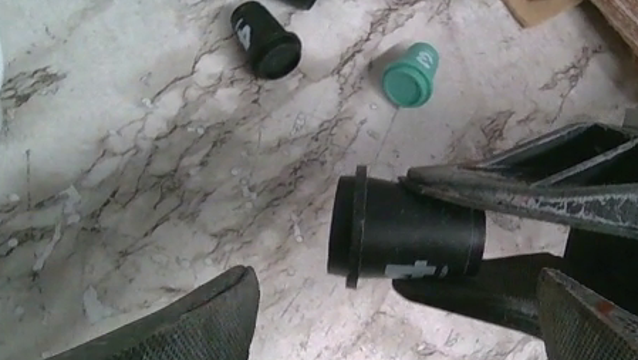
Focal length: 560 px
(1) how much further forward from the jaw tips to the black coffee capsule at column 270, row 47
Solution: approximately 20.8 cm
(2) Should the end effector go left or right so it's aligned with the black coffee capsule at column 270, row 47?
Solution: left
